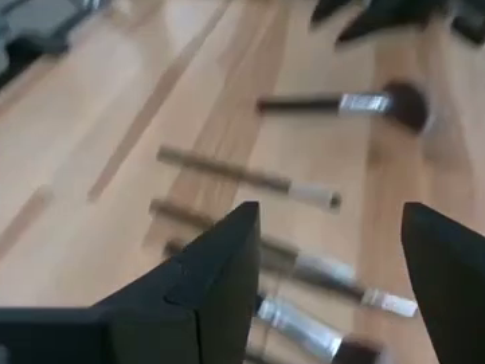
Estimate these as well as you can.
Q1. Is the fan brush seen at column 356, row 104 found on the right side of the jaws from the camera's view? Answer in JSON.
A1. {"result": true}

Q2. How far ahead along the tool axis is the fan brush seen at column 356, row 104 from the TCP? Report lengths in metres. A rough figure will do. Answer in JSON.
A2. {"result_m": 0.28}

